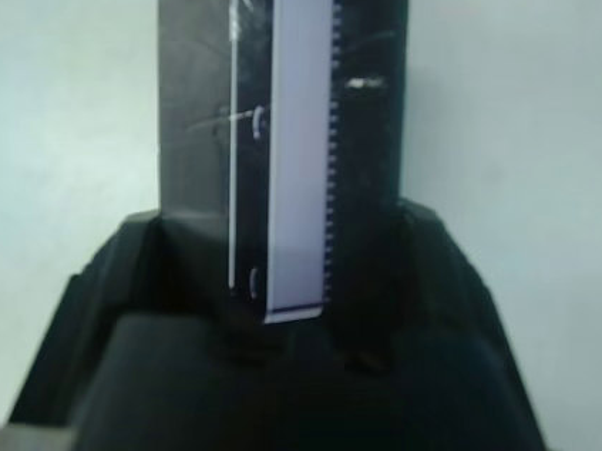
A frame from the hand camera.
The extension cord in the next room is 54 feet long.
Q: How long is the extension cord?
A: 54 feet
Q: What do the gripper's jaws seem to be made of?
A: Probably black plastic
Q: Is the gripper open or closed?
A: The gripper looks open, with its jaws spread apart on either side of a dark object.
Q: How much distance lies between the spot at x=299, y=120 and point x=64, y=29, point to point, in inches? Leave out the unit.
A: 5.0
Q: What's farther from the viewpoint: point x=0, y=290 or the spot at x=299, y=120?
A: point x=0, y=290
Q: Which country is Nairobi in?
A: Kenya
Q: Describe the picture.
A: A blurry close-up shows a black gripper around a dark, shiny object with a pale lengthwise strip, against a plain pale background.
